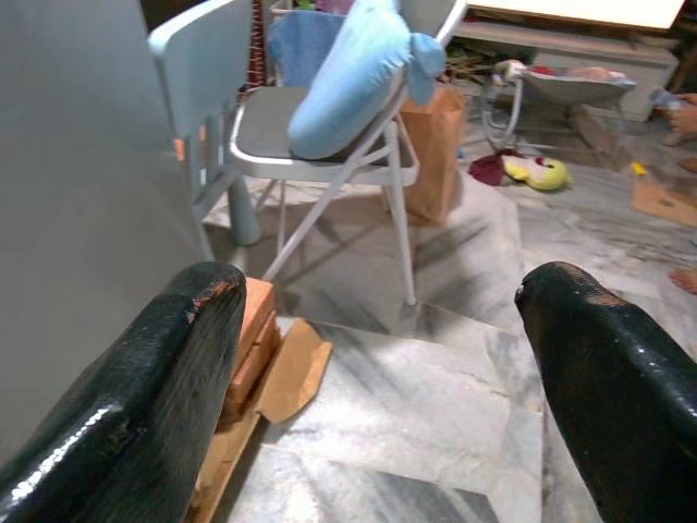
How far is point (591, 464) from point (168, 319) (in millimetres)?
76

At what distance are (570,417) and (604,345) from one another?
0.020m

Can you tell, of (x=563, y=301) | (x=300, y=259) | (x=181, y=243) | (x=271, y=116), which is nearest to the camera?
(x=563, y=301)

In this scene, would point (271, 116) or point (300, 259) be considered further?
point (300, 259)

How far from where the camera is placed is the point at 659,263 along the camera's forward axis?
1.307m

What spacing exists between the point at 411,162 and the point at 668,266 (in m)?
0.941

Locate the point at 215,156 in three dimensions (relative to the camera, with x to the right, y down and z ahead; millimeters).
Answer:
(-283, -213, 943)

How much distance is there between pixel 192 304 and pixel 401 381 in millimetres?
941

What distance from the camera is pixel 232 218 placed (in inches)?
47.32

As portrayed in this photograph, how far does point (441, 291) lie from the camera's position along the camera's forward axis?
116.7 centimetres

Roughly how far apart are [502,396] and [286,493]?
0.491 meters

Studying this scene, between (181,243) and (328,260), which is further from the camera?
(328,260)

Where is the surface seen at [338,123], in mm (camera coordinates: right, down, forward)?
(-16, -219, 730)

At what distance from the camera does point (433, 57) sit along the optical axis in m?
0.688

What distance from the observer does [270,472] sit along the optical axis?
2.669 ft

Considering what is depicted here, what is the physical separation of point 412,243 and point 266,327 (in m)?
0.575

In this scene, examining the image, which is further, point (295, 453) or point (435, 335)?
point (435, 335)

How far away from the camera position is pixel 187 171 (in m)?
0.868

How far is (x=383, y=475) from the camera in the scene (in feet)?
2.701

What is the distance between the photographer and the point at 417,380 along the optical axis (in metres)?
0.970

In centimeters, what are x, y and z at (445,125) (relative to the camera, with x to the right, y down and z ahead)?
(26.4, -35.0, 118.3)

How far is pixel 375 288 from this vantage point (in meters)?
1.161

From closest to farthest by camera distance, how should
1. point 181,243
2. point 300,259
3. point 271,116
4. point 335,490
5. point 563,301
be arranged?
point 563,301, point 181,243, point 335,490, point 271,116, point 300,259
